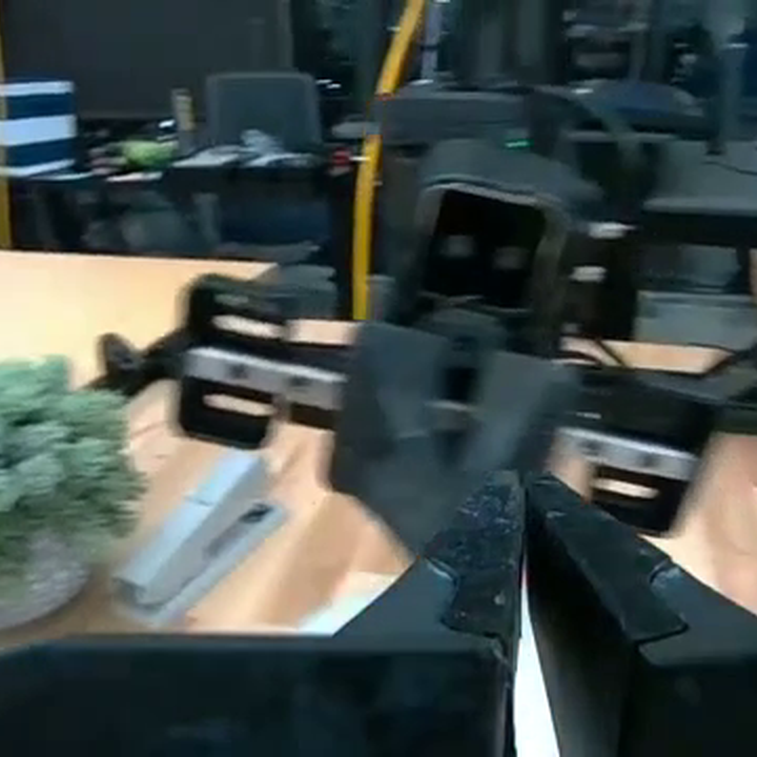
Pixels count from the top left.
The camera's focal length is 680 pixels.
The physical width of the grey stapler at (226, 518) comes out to 5 centimetres.
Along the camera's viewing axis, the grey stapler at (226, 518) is 41 centimetres out.
